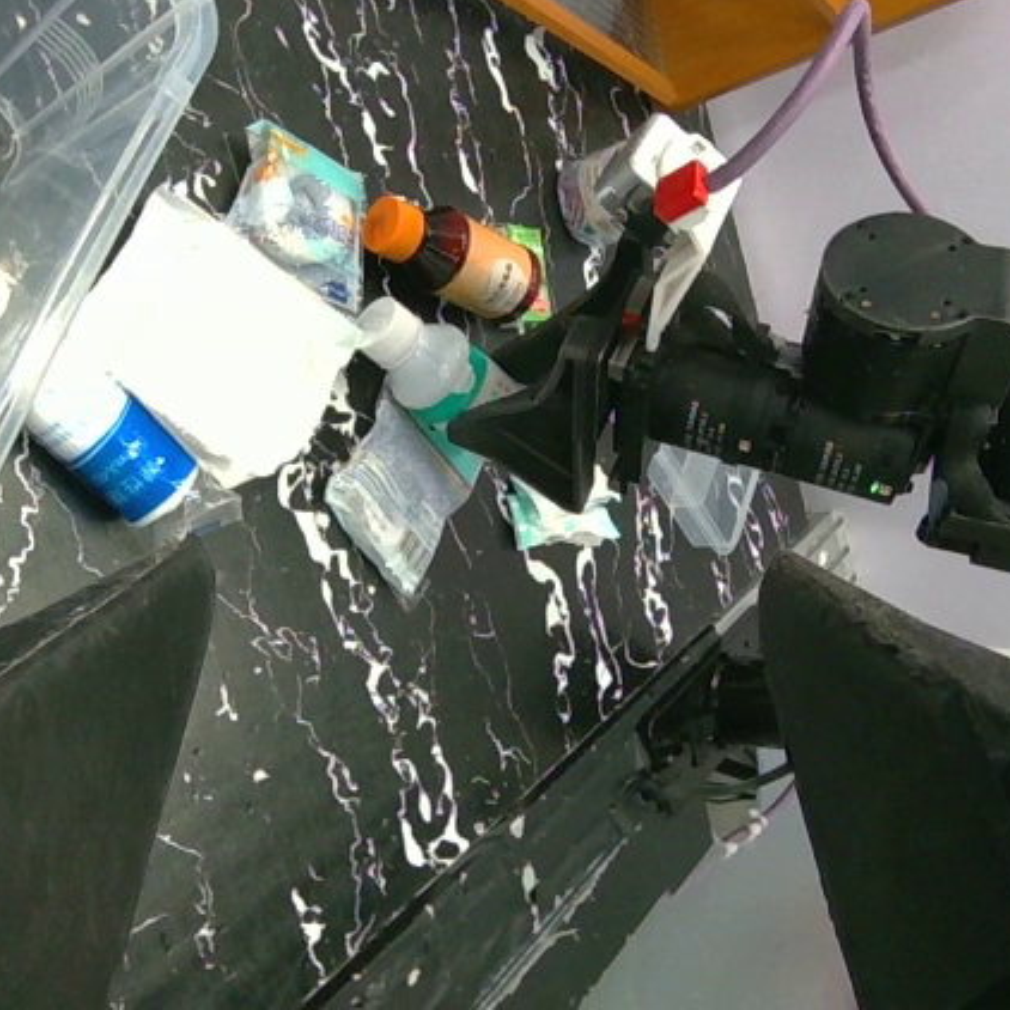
[request] To grasp the orange cap at column 393, row 226, what opening width is needed, in mm?
[reply] 29 millimeters
[request] Calculate the distance from the white bottle at column 441, row 376 to the orange cap at column 393, row 226. (Unit: mm)
[reply] 75 millimeters
